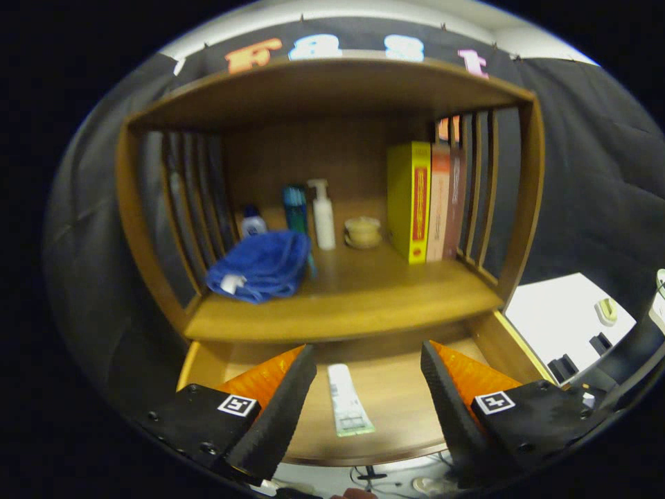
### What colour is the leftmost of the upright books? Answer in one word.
Yellow

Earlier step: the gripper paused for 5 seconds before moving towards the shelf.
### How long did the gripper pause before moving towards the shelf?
5 seconds

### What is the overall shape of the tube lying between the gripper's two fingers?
Long, flat and tapered

### When you look at this photo, can you tell me which of the two, the rumpled blue cloth at column 260, row 267 or the white pump bottle at column 322, row 214, is positioned farther away from the camera that took it? Reply in plain English.
The more distant is the white pump bottle.

### Which is closer to the camera if you compare the pulled-out wooden drawer at column 398, row 396 and the small round jar at column 364, row 233? Reply in plain English.
Looks like the pulled-out wooden drawer.

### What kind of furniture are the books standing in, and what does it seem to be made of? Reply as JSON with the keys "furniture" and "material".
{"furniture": "shelf unit", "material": "wood"}

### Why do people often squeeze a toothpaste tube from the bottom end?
It pushes the contents towards the opening so less is wasted.

### What's the camera depth reading for the spot at pixel column 282, row 289? Measure in mm. Reply in plain English.
It's about 392 millimetres away.

